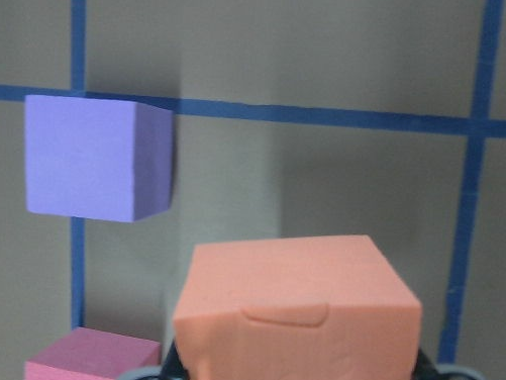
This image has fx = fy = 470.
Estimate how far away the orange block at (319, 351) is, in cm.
11.9
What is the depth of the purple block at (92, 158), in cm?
26.3
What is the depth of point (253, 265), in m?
0.141
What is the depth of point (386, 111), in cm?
27.4
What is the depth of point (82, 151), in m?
0.244
